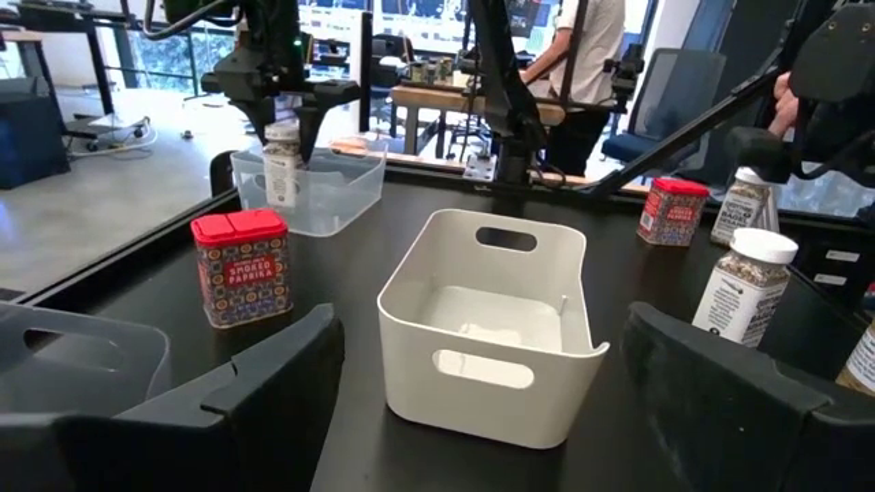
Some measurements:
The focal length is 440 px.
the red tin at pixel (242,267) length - 10 centimetres
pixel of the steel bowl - can't see any steel bowl
